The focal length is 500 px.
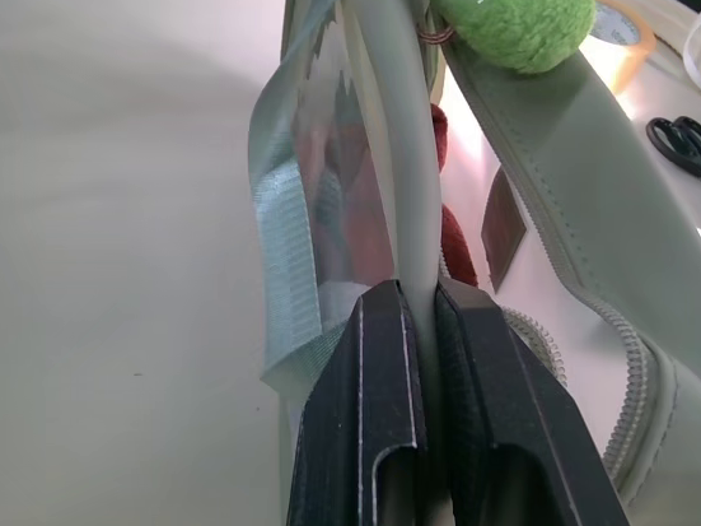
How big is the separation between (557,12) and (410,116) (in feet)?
0.156

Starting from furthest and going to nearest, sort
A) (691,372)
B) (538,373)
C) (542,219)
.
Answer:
(542,219), (691,372), (538,373)

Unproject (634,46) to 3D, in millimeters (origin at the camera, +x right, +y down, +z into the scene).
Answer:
(228, -174, 395)

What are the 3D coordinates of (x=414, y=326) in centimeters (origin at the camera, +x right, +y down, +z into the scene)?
(1.0, 1.0, 8.2)

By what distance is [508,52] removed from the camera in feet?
0.377

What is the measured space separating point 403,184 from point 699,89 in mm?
509

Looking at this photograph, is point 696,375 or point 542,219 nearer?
point 696,375

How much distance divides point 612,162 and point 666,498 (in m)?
0.072

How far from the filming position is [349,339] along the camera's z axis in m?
0.072

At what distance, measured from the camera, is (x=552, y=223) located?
11.3 cm

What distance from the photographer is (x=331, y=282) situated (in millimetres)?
147

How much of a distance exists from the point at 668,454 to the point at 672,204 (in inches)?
2.24

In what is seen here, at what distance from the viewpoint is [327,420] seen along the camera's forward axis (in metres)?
0.062

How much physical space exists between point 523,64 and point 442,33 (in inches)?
0.81

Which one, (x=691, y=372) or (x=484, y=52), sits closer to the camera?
(x=691, y=372)

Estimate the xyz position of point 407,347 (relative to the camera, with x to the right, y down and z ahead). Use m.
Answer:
(0.008, 0.012, 0.069)

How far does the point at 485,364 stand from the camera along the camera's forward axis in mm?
65

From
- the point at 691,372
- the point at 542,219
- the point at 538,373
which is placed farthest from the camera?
the point at 542,219

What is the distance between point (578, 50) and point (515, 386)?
4.01 inches

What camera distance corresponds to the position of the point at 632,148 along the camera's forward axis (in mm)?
115

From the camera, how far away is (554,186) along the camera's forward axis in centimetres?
11.6

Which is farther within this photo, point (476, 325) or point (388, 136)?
point (388, 136)

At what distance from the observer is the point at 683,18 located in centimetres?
46.2
